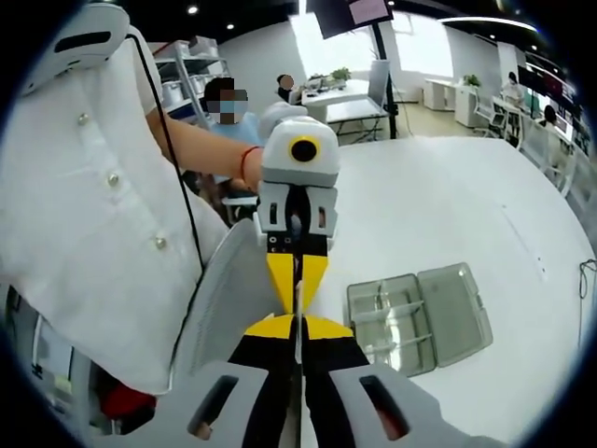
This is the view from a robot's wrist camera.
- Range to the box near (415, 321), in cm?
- I'd estimate 25.3 centimetres.
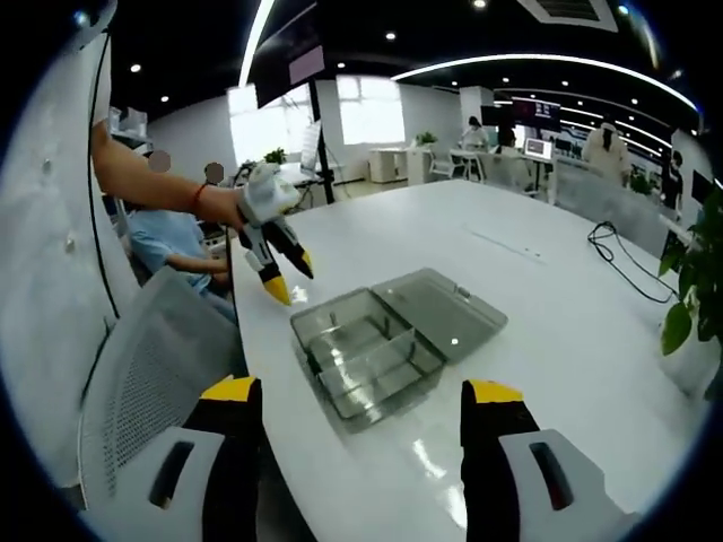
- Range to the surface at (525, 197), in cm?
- I'd estimate 87.7 centimetres.
